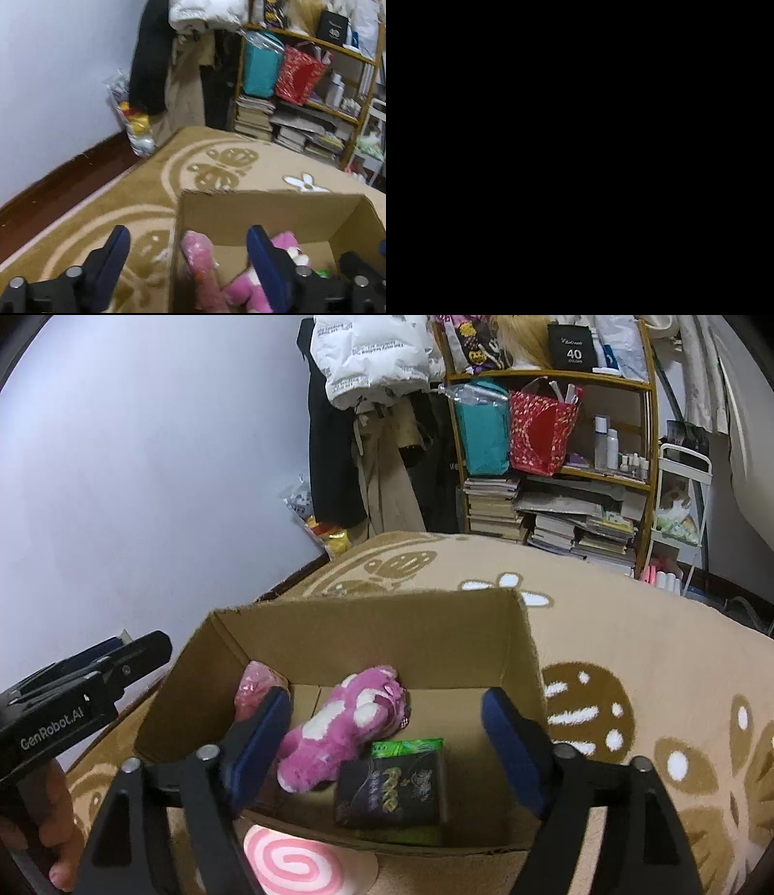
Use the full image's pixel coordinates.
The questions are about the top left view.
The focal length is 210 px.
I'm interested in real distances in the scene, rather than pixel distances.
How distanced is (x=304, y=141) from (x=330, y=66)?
18.09 inches

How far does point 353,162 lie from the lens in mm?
942

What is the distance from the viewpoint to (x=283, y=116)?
1063 mm

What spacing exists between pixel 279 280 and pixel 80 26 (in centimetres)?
110.0

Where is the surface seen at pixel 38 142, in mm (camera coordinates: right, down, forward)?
(-720, -78, 805)

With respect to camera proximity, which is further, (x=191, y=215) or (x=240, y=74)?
(x=240, y=74)

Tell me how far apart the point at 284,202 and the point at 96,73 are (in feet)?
3.452

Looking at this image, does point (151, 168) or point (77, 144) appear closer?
point (151, 168)

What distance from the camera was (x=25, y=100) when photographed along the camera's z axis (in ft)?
2.236

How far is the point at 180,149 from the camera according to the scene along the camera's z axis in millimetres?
513

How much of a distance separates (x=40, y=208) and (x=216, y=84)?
1139 mm

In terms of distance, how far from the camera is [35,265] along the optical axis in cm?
21.8

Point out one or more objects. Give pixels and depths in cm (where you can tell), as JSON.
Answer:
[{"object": "pink plastic-wrapped roll", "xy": [208, 289], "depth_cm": 17.8}, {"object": "open cardboard box", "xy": [260, 203], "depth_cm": 21.3}, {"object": "wooden shelf", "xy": [312, 92]}, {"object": "tan patterned carpet", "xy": [122, 210], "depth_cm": 33.1}, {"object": "pink plush toy", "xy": [247, 289], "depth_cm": 19.1}]

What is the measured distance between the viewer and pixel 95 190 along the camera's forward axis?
102.5cm

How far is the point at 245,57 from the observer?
945 mm

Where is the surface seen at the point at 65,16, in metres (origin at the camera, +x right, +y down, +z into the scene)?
(-0.554, -0.637, 0.670)

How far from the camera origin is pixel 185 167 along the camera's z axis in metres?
0.444

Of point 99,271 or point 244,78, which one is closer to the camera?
point 99,271
